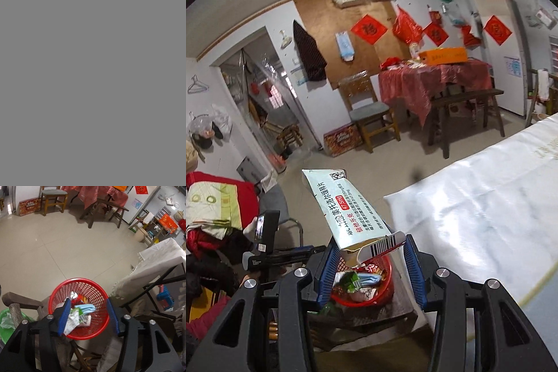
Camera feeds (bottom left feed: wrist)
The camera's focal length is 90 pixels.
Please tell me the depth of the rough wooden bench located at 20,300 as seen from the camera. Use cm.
Around 17.4 cm
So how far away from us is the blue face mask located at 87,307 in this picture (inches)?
Around 11.7 in
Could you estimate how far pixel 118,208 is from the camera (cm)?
Around 132.7 cm
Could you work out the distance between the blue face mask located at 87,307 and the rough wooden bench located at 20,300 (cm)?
Around 22.1 cm
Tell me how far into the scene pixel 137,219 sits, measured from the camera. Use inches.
Around 68.4 in
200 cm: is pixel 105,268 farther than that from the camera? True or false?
False
